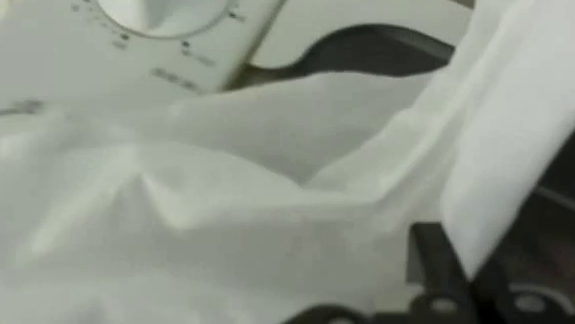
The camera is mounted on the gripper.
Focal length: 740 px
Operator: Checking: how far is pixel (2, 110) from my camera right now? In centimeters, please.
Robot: about 19 cm
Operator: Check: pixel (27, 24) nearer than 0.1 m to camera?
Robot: nope
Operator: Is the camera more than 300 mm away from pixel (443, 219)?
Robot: nope
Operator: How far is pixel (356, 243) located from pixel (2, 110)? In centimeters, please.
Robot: about 10 cm
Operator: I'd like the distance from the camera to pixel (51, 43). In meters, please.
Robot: about 0.20 m
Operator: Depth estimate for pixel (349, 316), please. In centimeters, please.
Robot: about 12 cm
